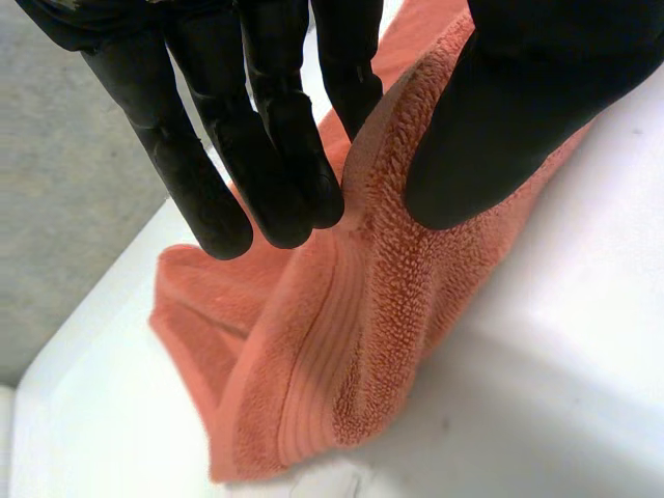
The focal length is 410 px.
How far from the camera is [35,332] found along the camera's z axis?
0.596m

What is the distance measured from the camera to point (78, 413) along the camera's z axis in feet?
1.381

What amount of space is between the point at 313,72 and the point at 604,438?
0.574m

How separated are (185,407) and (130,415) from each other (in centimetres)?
7.9

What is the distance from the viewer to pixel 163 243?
55.9 cm

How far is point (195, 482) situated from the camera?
0.853 feet

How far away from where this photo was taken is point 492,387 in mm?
177

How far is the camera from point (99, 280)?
0.627 m

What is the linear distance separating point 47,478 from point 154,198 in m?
0.402

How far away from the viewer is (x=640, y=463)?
0.138 meters

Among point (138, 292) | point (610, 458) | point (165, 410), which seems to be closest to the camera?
point (610, 458)

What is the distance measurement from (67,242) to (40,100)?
0.197 metres

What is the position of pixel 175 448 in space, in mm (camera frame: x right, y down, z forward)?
(-115, 143, 295)

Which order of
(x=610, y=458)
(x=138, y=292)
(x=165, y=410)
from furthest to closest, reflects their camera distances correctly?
(x=138, y=292), (x=165, y=410), (x=610, y=458)

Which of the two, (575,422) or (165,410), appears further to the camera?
(165,410)

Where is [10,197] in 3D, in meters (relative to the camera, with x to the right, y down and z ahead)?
(-0.433, -0.074, 0.543)

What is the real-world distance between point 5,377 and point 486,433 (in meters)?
0.690

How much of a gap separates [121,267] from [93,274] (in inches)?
2.30

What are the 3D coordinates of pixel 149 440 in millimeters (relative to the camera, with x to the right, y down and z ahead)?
(-145, 149, 319)

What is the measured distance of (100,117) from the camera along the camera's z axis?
1.907 feet

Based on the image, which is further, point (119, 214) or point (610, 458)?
point (119, 214)

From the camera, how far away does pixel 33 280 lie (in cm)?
57.9

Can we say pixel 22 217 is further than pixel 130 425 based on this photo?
Yes
